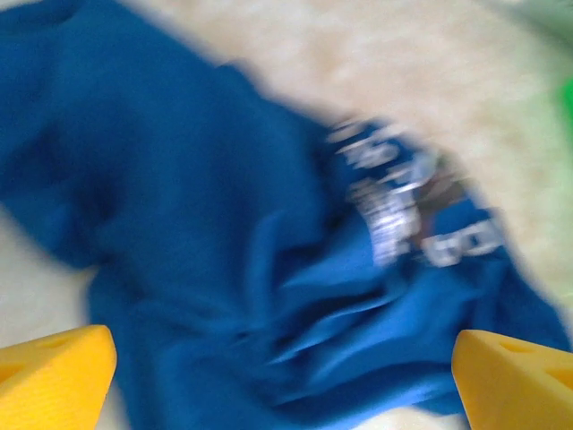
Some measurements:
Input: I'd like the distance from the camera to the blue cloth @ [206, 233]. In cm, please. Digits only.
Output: 18.6
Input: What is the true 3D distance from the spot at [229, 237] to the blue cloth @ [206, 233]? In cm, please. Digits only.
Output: 1.2
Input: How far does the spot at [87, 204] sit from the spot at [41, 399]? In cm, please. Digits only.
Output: 13.4
